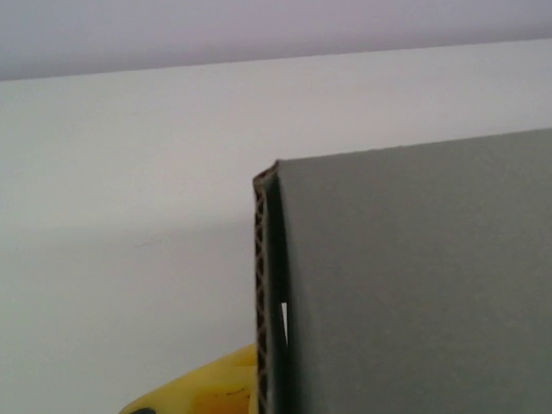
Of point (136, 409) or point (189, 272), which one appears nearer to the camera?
point (136, 409)

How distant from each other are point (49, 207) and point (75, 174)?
0.038 m

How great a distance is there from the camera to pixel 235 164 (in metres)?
0.365

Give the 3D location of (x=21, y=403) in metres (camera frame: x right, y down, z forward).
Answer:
(-0.138, 0.106, 0.222)

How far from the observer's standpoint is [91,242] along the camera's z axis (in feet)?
0.979

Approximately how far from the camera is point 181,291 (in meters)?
0.274

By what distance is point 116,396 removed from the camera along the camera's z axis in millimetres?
225

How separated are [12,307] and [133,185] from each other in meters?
0.125

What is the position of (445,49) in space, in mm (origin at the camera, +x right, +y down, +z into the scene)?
(228, -212, 544)

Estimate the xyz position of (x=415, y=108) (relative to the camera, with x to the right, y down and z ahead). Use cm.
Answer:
(15.2, -10.6, 44.0)

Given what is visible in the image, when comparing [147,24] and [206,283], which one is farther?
[147,24]

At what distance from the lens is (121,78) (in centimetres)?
45.8

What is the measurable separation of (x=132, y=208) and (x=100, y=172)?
0.176 feet

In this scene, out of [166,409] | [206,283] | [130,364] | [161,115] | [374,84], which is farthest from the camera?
[374,84]

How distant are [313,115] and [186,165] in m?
0.145

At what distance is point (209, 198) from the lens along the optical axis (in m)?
0.334

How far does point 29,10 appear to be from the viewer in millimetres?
459

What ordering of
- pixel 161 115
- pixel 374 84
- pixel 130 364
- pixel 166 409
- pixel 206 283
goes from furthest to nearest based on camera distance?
pixel 374 84, pixel 161 115, pixel 206 283, pixel 130 364, pixel 166 409

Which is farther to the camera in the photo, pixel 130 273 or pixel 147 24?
pixel 147 24

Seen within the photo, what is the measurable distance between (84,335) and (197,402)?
0.701ft

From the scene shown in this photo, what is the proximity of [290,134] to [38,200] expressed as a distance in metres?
0.225

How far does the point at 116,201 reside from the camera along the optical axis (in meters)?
0.328

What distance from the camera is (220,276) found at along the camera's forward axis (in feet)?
0.928
